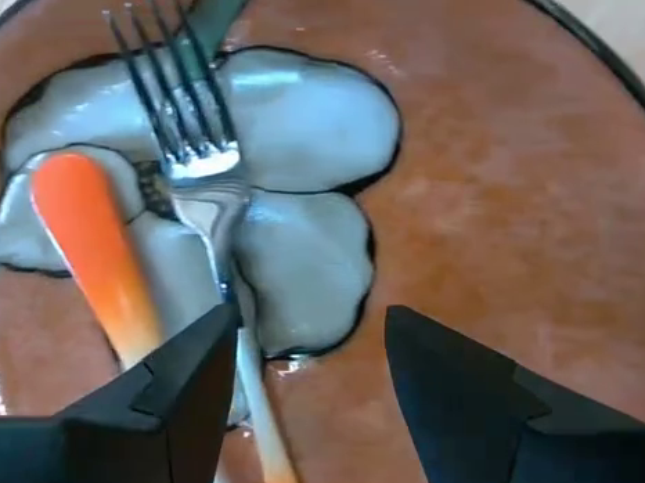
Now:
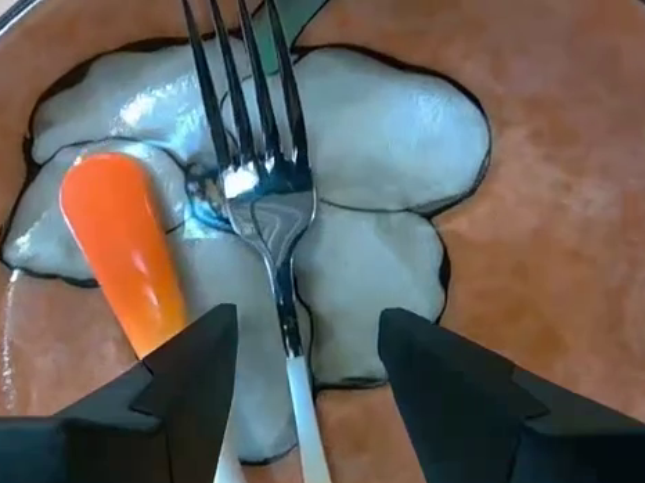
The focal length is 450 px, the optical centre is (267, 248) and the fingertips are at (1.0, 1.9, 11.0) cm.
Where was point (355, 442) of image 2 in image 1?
[301, 411]
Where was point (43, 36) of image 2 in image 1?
[3, 62]
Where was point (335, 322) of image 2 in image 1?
[276, 298]
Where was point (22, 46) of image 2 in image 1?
out of view
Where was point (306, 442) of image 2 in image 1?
[258, 416]
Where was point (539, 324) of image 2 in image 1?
[461, 289]
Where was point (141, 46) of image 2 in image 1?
[88, 63]
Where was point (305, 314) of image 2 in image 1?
[249, 293]
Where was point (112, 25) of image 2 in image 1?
[61, 47]
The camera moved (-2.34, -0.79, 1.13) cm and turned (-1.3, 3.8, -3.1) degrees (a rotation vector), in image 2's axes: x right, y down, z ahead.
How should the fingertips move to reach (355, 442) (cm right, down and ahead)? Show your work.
Match in image 1: (301, 411)
Lens distortion: small
Without the rotation = (301, 411) rotated by (1.3, -3.8, 3.1) degrees = (262, 400)
Parallax in x = 262 - 355 = -93 px
Pixels from centre = 262 - 267 = -5 px
Depth = (focal length * move right - pixels from centre * move ahead) / parallax = (450 * (-2.34) - (-5) * 1.13) / (-93) = (-1053 - (-5.65)) / (-93) = -1047.35 / (-93) = 11.3 cm
Right of the camera = (x - centre x) * depth / focal length = (355 - 267) * 11.3 / 450 = 2.2 cm
Down from the camera = (y - centre y) * depth / focal length = (442 - 248) * 11.3 / 450 = 4.9 cm
Offset = (right, down, depth) - fingertips = (2.2, 4.9, 11.3) - (1.0, 1.9, 11.0) = (1.2, 3.0, 0.3) cm
Between the fingers? no
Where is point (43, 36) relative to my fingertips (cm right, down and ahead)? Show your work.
Match in image 1: (3, 62)
Lens distortion: small
Without the rotation = (3, 62) rotated by (1.3, -3.8, 3.1) degrees = (-30, 26)
Parallax in x = -30 - 43 = -73 px
Pixels from centre = -30 - 267 = -297 px
Depth = (focal length * move right - pixels from centre * move ahead) / parallax = (450 * (-2.34) - (-297) * 1.13) / (-73) = (-1053 - (-335.61)) / (-73) = -717.39 / (-73) = 9.8 cm
Right of the camera = (x - centre x) * depth / focal length = (43 - 267) * 9.8 / 450 = -4.9 cm
Down from the camera = (y - centre y) * depth / focal length = (36 - 248) * 9.8 / 450 = -4.6 cm
Offset = (right, down, depth) - fingertips = (-4.9, -4.6, 9.8) - (1.0, 1.9, 11.0) = (-5.9, -6.5, -1.2) cm
Between the fingers? no
